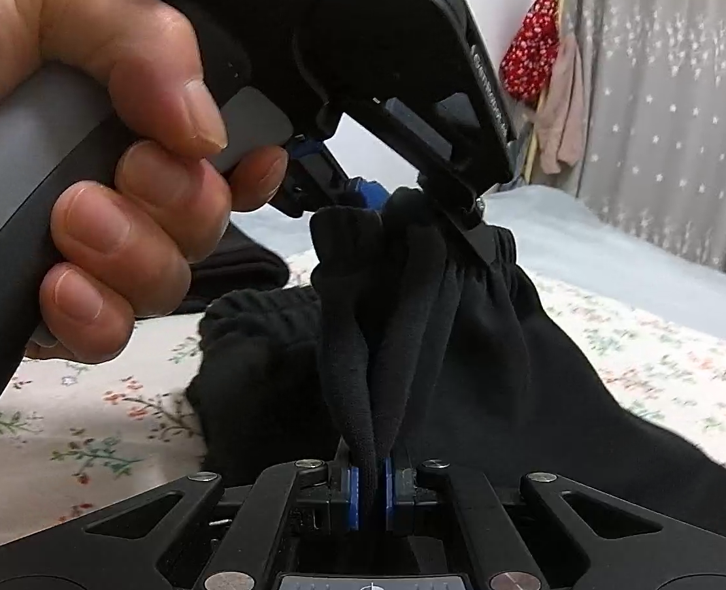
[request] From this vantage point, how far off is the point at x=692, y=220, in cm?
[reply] About 183.8 centimeters from the camera.
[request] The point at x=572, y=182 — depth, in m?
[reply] Approximately 2.224 meters.
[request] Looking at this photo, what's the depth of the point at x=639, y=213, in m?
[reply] Roughly 2.009 meters from the viewpoint.
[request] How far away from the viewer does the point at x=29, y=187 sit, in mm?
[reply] Approximately 98 millimeters.
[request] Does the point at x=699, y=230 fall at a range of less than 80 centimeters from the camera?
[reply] nope
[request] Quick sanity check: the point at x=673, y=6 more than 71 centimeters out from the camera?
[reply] yep
